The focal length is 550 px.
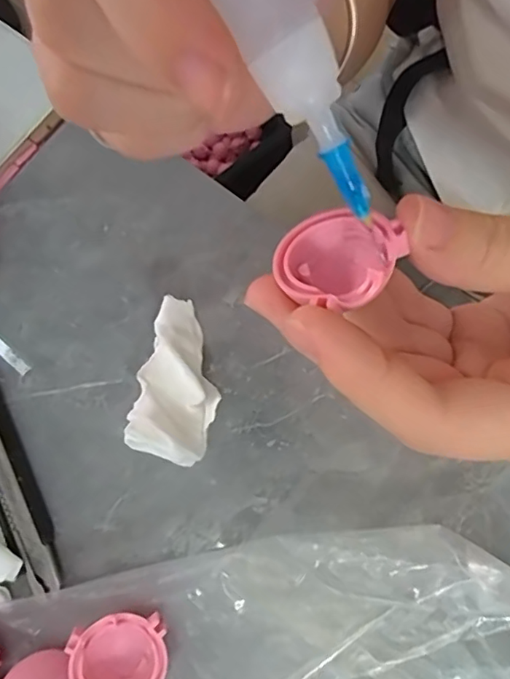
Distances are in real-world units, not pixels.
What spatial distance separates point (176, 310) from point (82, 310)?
4.7cm

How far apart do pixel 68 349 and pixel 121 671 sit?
0.390 feet

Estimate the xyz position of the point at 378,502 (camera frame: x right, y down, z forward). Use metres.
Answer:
(0.043, 0.057, 0.190)

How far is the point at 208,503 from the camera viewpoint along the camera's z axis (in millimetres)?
196

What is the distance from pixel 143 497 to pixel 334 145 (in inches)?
5.52

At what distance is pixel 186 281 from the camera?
22.3 centimetres

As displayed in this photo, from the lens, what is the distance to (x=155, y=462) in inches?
8.01

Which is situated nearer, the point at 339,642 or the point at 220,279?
the point at 339,642

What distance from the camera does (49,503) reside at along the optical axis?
7.93 inches

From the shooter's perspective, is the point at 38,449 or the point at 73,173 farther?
the point at 73,173

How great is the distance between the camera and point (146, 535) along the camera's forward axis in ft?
0.64

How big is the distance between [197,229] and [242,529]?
0.392 feet

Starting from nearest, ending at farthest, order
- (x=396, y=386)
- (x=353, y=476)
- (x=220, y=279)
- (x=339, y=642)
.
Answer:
1. (x=396, y=386)
2. (x=339, y=642)
3. (x=353, y=476)
4. (x=220, y=279)

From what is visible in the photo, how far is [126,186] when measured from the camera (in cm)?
23.7

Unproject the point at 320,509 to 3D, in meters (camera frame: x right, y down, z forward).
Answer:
(0.023, 0.060, 0.192)

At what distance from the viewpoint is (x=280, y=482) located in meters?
0.20

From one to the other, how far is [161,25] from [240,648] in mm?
177

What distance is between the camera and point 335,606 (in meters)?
0.17

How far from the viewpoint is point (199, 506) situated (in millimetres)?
197

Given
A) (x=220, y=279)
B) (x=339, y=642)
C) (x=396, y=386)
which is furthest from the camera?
(x=220, y=279)

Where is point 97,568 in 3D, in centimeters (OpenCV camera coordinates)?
(-5.7, 8.2, 19.3)

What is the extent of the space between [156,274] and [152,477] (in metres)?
0.08

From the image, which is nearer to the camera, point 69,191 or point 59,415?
point 59,415
